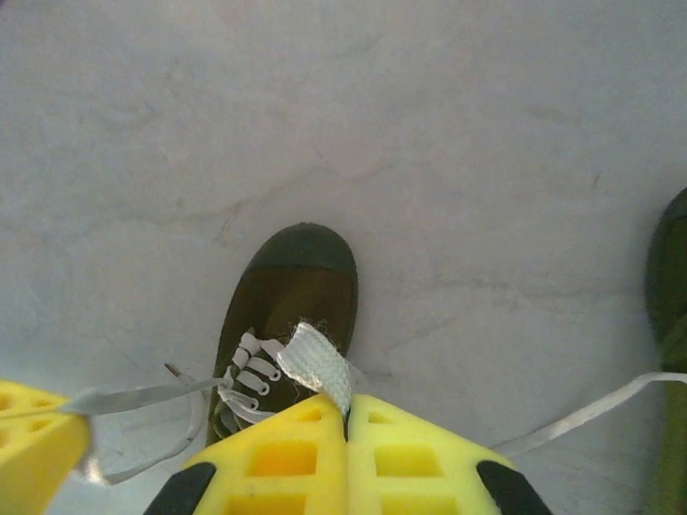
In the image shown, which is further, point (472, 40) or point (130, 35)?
point (130, 35)

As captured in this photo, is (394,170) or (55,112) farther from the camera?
(55,112)

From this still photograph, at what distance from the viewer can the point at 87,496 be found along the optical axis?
1.146 ft

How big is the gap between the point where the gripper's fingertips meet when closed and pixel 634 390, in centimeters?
23.4

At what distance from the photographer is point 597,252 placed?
1.012 feet

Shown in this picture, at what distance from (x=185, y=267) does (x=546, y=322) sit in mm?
306

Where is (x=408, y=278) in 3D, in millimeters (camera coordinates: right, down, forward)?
(56, 15, 336)

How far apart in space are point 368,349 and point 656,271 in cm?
20.1

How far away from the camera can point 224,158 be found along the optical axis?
0.409 metres

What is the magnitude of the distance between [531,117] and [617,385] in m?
0.215

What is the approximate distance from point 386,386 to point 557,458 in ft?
0.402

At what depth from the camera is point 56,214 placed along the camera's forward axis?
17.37 inches

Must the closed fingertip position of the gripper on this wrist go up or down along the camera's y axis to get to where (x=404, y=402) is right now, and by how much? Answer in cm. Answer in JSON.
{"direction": "down", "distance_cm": 7.2}

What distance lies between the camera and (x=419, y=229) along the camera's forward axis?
345mm

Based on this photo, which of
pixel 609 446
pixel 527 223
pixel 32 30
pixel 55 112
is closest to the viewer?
pixel 609 446

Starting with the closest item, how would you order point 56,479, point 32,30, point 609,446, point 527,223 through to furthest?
point 56,479 → point 609,446 → point 527,223 → point 32,30

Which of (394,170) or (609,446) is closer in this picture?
(609,446)

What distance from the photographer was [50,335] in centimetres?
40.2

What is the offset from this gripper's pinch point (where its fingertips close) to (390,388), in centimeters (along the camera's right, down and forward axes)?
(3.7, 6.3, 22.4)

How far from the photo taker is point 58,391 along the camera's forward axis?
38.3cm

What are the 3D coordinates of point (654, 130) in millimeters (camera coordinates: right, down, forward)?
(244, -99, 322)

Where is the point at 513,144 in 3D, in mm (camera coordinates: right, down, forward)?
(144, -94, 345)

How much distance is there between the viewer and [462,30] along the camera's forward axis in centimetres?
38.6

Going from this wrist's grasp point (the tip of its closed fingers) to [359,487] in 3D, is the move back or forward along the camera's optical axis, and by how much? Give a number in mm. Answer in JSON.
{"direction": "back", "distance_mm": 33}

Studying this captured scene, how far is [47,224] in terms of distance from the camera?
1.443 ft

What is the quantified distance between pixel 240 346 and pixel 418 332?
0.132 m

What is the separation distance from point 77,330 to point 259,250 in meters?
0.207
